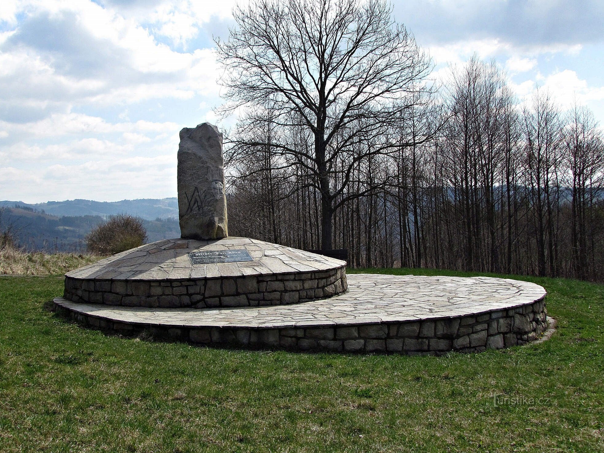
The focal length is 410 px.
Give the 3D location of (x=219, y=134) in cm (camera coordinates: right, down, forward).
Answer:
(-190, -212, 947)

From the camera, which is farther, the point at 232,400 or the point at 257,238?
the point at 257,238

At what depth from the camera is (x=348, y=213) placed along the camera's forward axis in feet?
77.1

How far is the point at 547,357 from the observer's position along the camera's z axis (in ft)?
18.2

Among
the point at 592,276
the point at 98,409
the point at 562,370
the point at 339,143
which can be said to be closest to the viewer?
the point at 98,409

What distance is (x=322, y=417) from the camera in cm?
347

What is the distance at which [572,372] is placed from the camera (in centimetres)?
482

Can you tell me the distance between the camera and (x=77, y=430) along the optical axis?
305cm

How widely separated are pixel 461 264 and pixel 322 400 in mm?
20787

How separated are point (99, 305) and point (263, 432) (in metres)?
5.35

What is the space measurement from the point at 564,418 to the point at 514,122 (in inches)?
715

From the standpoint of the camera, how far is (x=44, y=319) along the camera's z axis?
668 centimetres

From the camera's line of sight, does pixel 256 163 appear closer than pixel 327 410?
No

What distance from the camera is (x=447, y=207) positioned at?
69.4 ft

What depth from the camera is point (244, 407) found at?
363cm

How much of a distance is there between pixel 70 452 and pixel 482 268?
19.1 m

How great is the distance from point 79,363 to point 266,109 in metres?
13.5

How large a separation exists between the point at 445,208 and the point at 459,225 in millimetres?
1212

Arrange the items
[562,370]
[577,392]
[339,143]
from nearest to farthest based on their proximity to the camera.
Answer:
[577,392] < [562,370] < [339,143]

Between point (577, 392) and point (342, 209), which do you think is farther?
point (342, 209)

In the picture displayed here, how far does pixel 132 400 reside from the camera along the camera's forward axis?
3647 millimetres

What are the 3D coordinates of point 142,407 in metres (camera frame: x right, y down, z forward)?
(-1.36, 1.55, 3.51)

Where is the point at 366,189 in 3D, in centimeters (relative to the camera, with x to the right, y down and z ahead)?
(279, -159, 1782)
